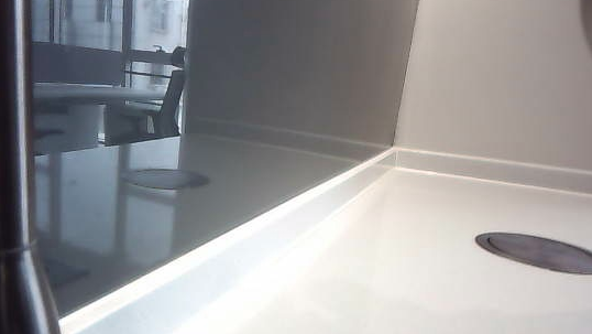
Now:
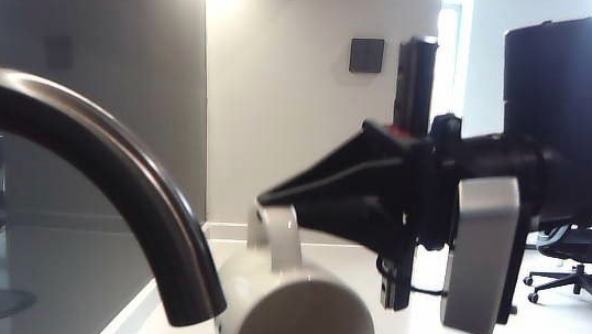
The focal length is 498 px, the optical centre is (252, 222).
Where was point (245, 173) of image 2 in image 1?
[452, 91]
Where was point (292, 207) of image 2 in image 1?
out of view
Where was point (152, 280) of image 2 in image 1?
[337, 177]
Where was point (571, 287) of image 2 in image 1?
out of view
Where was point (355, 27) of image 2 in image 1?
out of view
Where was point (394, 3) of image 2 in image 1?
out of view
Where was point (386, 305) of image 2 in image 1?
out of view
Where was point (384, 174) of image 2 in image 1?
out of view
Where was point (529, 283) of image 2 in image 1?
out of view
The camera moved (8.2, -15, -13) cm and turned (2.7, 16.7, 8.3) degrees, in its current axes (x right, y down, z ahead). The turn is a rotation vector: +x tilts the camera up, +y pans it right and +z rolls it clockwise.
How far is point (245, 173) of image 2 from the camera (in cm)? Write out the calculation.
Same point in image 1: (452, 91)
Lens distortion: small
Corrected for the turn = (452, 91) rotated by (-2.7, -16.7, -8.3) degrees = (279, 108)
Disparity in y = 108 - 173 = -65 px
Pixels from centre = 108 - 222 = -114 px
Depth = (focal length * move down - pixels from centre * move ahead) / disparity = (498 * (-15) - (-114) * (-13)) / (-65) = (-7470 - 1482) / (-65) = -8952 / (-65) = 137.7 cm
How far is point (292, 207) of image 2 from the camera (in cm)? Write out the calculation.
Same point in image 1: out of view, so can't triangulate
Depth by eye ≈ 30.7 cm
